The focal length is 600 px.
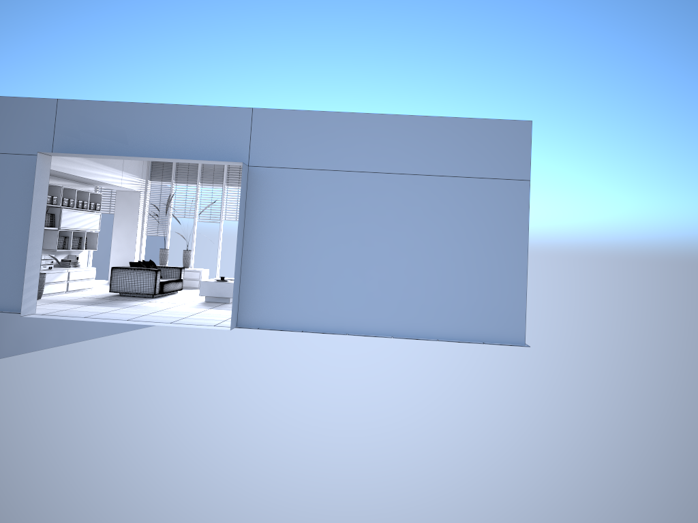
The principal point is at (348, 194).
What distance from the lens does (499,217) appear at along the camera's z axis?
8.19m

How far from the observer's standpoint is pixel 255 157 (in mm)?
8423

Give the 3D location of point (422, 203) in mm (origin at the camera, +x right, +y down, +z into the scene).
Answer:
(1016, 117, 8257)

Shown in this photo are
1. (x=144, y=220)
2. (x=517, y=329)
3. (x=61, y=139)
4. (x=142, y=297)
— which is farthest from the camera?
(x=144, y=220)

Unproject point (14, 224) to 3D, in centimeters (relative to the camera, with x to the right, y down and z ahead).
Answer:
(-473, 42, 850)

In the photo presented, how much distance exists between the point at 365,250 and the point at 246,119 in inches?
98.1

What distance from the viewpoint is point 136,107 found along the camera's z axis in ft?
28.1

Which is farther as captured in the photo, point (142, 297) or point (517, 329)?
point (142, 297)

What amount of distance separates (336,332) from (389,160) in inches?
97.2

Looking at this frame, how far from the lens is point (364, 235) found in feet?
27.1

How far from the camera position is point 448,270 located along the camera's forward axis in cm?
816

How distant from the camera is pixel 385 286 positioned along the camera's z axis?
8179 mm

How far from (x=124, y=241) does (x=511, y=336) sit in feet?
32.6

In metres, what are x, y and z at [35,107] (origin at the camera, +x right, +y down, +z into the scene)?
(-4.51, -1.26, 8.64)

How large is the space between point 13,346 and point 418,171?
15.8 meters

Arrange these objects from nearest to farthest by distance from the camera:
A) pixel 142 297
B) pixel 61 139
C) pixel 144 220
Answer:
pixel 61 139 < pixel 142 297 < pixel 144 220

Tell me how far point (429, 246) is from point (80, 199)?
807 centimetres

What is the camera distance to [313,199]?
27.3 feet

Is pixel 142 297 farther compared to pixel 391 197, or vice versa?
pixel 142 297

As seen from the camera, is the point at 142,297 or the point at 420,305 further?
the point at 142,297

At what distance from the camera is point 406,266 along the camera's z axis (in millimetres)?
8193

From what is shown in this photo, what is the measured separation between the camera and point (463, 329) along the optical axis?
26.5 ft

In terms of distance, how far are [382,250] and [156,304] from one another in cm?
452
